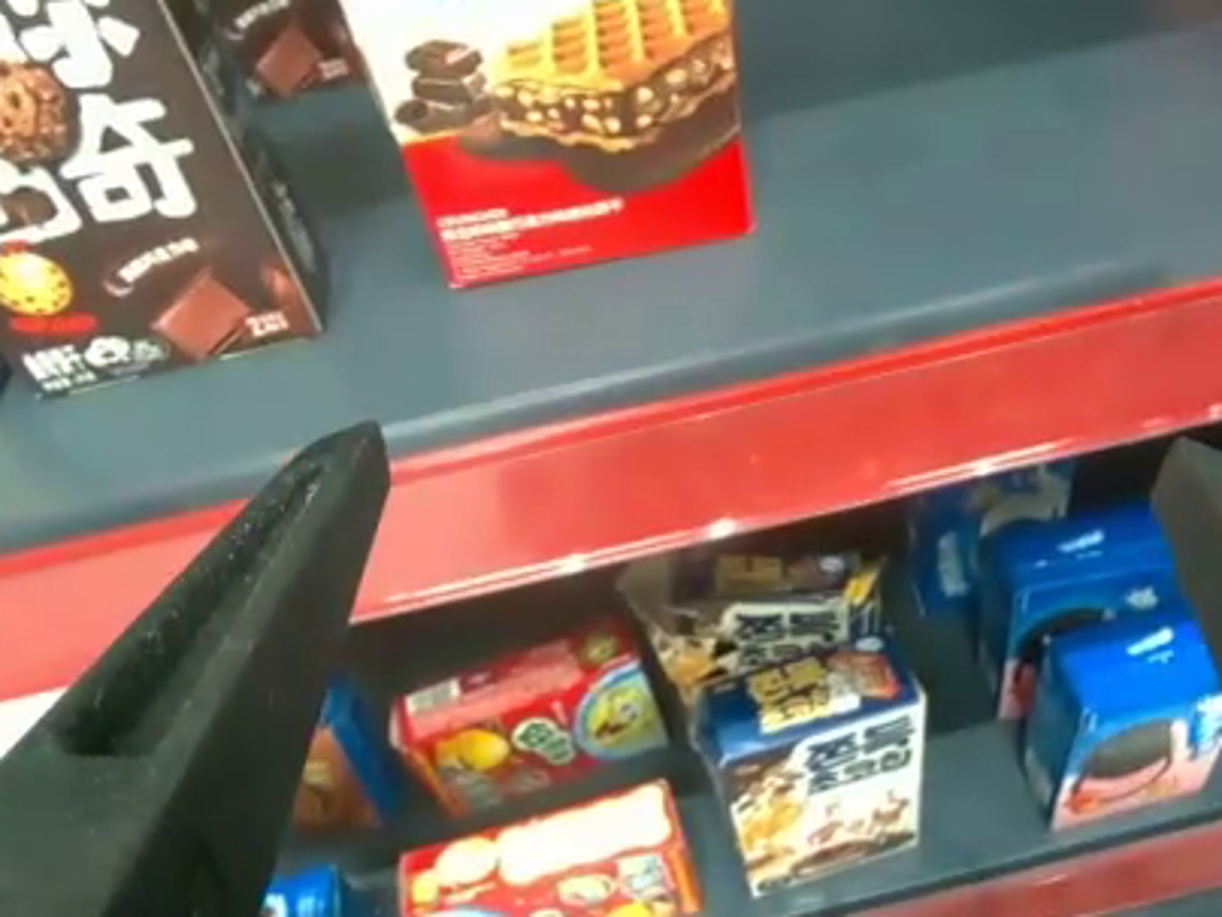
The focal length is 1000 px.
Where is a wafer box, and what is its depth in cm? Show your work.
Position in the image: (558, 104)
Opposite edges: (391, 127), (738, 99)
Apparent size = √((738 - 391)² + (127 - 99)²) = 348 px
Real size ≈ 9.5 cm
Depth = focal length × real size / apparent size = 1000 × 9.5 / 348 = 27.3 cm
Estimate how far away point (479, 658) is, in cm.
61.6
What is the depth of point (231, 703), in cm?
8.2
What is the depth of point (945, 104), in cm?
35.4
